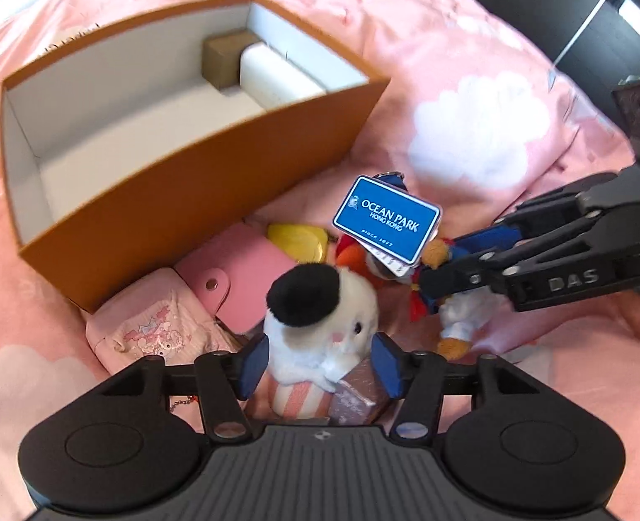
Of the two, the surface at x=112, y=102 and the surface at x=299, y=138, which one is farther back? Answer in a sentence.
Of the surface at x=112, y=102 and the surface at x=299, y=138, the one sitting further away is the surface at x=112, y=102.
Of the two, the surface at x=569, y=164 and the surface at x=86, y=236, which one is farther back? Answer in a sentence.
Of the surface at x=569, y=164 and the surface at x=86, y=236, the one sitting further away is the surface at x=569, y=164.
Of the two, the surface at x=564, y=311 and the surface at x=511, y=136, which one is farther back? Answer in a sentence.
Of the surface at x=564, y=311 and the surface at x=511, y=136, the one sitting further away is the surface at x=511, y=136.
How far back from the lens is the surface at x=365, y=67? Answer in a sentence.
The camera depth at the surface at x=365, y=67 is 24.2 centimeters.
